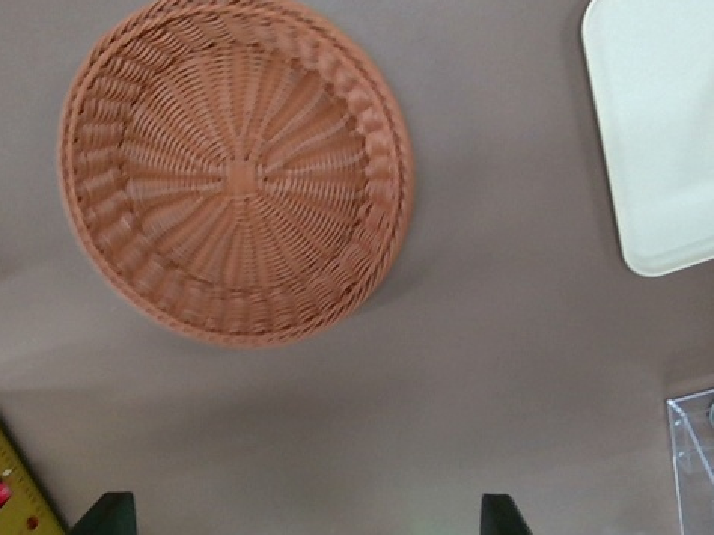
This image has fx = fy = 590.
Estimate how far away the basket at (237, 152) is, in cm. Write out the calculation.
True size ≈ 28.8 cm
Edge pixels: (59, 168), (413, 168)
Apparent size = 413 - 59 = 354 px
Distance from the camera = focal length × true size / apparent size = 590 × 28.8 / 354 = 48.0 cm
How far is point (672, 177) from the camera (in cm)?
53.7
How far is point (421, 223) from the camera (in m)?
0.551
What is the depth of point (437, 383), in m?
0.617
